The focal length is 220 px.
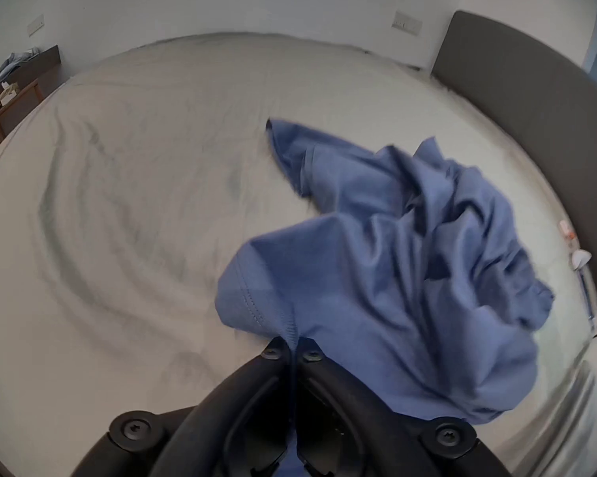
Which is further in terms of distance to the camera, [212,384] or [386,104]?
[386,104]

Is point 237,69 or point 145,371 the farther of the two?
point 237,69

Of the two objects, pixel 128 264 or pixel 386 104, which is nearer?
pixel 128 264

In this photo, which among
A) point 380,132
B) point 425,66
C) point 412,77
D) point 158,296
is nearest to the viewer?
point 158,296

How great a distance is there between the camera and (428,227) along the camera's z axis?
0.175 m

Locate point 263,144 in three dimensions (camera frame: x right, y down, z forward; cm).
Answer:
(-4.2, -11.5, 25.7)

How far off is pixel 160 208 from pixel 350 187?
182 mm

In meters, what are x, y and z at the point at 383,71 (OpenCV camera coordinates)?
(0.317, -0.620, 0.646)

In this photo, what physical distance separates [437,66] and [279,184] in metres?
1.444

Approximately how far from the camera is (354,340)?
144mm

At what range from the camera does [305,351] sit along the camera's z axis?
9.0cm

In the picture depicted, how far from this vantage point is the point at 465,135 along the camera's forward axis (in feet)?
1.435

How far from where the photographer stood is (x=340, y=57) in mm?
652

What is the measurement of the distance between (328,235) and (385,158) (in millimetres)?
127

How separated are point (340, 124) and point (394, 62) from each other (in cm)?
104.5

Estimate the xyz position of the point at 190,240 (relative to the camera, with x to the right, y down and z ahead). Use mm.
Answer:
(-91, 1, 175)

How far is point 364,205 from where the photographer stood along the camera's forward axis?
20.2cm

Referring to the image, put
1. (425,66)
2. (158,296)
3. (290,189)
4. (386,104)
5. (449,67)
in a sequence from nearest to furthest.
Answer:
(158,296)
(290,189)
(386,104)
(449,67)
(425,66)

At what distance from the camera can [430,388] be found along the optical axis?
12.6 centimetres

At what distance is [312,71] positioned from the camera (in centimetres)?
47.2

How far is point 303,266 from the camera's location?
157 mm

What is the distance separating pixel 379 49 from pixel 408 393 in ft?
4.779

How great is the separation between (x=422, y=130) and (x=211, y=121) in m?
0.389
